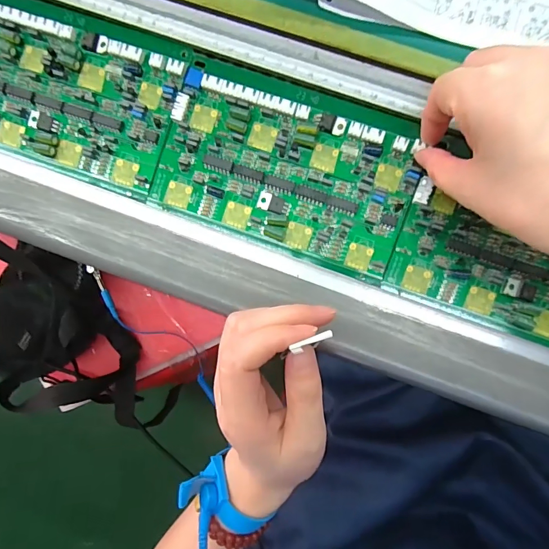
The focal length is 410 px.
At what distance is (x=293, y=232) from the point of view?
0.256m

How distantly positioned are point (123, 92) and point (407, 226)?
0.195m

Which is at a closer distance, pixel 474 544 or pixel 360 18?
pixel 360 18

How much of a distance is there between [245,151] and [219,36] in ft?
0.222

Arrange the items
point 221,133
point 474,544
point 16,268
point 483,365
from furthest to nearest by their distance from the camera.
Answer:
point 16,268 → point 474,544 → point 221,133 → point 483,365

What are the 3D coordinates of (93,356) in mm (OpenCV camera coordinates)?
(-239, 108, 521)

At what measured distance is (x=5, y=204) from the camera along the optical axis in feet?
0.831

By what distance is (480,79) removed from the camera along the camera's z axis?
0.175m

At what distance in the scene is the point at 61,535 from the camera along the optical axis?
3.491 ft

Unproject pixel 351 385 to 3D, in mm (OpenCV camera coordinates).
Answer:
(75, 109, 395)

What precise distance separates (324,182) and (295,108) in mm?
46

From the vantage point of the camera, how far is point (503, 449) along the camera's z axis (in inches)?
14.01

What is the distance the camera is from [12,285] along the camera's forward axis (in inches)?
17.63

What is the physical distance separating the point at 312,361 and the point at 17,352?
43.4cm

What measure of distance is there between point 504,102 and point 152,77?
20.0cm

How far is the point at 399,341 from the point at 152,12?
0.248 metres

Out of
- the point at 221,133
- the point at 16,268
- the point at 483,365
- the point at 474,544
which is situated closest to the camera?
the point at 483,365

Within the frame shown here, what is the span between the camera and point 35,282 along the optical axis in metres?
0.449

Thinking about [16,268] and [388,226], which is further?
[16,268]

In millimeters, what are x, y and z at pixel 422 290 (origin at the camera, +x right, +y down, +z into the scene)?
(89, 11, 251)

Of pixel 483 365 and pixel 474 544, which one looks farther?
pixel 474 544

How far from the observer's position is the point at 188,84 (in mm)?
259

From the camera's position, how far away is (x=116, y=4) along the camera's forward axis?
25.9cm
